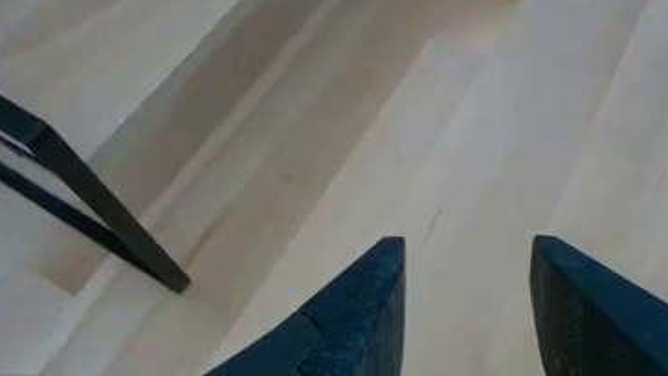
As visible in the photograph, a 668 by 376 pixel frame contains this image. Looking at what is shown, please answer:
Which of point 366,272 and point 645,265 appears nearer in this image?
point 366,272

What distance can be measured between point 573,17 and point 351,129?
21.1 centimetres

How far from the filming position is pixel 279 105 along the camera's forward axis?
0.44 metres

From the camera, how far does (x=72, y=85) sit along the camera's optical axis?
27.4 cm

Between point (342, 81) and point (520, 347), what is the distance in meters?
0.23

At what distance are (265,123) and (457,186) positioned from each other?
0.15 m

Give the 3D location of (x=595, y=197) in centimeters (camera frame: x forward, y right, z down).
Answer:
(39.2, 18.1, 0.7)

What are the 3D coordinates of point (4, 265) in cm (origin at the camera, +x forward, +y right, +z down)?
(40.3, -20.4, 4.8)

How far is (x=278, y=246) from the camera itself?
1.295 feet

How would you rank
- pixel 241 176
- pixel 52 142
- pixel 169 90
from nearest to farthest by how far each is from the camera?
1. pixel 52 142
2. pixel 169 90
3. pixel 241 176

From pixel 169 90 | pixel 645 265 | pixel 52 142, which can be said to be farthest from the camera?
pixel 645 265

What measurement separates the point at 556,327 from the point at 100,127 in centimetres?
22.3

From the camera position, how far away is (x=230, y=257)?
39.4 centimetres

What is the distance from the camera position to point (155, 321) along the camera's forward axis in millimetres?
380

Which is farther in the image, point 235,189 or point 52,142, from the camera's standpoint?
point 235,189

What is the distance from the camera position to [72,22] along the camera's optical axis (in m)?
0.29

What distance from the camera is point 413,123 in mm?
428

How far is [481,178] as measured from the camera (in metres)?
0.40

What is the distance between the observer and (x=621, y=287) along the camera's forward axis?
0.261 ft

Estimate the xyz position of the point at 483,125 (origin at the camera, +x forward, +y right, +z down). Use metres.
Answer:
(0.423, 0.110, -0.046)

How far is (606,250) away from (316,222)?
0.632ft

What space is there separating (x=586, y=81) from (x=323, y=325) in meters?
0.42

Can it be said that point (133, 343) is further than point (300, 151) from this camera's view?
No
